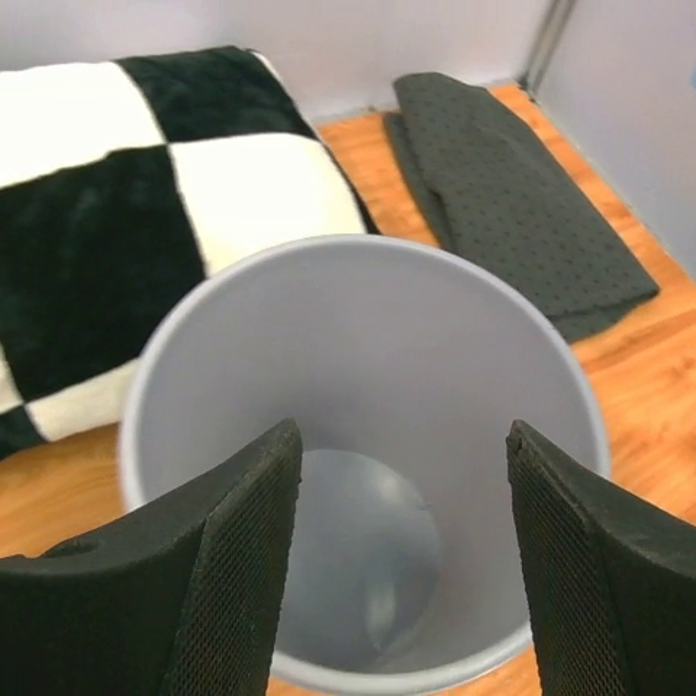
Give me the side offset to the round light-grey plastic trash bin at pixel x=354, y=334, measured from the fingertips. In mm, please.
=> 36 millimeters left
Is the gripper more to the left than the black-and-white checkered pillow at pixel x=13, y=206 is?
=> No
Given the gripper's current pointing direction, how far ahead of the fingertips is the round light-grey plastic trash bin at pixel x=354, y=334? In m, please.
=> 0.205 meters
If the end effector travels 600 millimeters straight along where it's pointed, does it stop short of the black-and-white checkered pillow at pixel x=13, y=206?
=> No
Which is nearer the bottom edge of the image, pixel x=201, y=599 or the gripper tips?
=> Pixel x=201, y=599
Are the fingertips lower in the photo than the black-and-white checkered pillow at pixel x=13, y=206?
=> Yes
